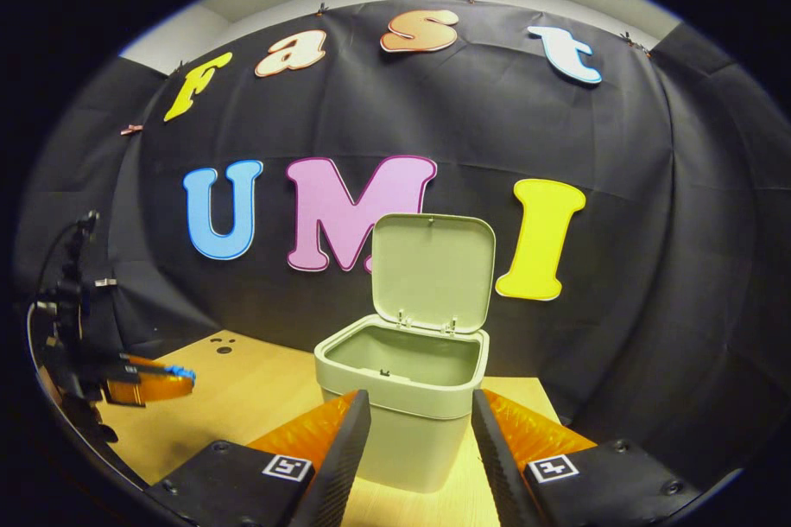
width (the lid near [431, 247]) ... 19.8 cm
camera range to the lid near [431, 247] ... 42.7 cm
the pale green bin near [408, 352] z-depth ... 48.9 cm
